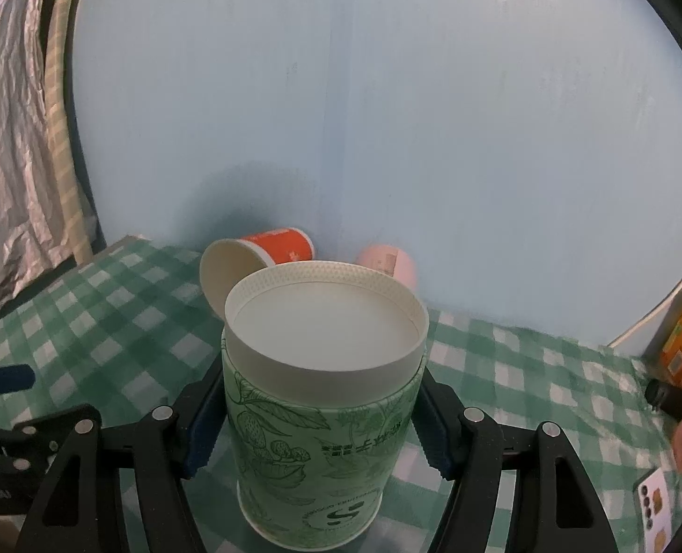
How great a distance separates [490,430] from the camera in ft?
0.23

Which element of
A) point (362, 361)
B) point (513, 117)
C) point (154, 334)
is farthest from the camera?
point (154, 334)

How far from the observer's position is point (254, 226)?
13.57 inches

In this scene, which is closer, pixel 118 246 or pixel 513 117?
pixel 513 117

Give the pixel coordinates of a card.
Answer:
(655, 504)

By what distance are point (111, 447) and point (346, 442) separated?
70 millimetres

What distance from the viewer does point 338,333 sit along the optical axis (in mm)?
77

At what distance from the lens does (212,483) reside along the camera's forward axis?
135mm

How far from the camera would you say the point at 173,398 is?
184 millimetres

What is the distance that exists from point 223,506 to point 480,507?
0.16 metres

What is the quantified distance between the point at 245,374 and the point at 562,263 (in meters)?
0.33

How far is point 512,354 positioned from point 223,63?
0.46m

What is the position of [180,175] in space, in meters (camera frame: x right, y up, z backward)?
(-0.218, 0.143, -0.337)

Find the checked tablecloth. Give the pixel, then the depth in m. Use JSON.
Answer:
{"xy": [539, 379], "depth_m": 0.234}

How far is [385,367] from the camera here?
68 millimetres

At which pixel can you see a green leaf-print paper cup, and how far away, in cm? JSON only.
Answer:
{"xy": [317, 430], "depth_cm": 6.8}

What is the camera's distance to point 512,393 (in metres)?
0.22

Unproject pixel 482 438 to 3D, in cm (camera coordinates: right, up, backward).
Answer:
(4.1, -4.5, -6.5)

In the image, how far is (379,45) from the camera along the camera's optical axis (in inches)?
8.15
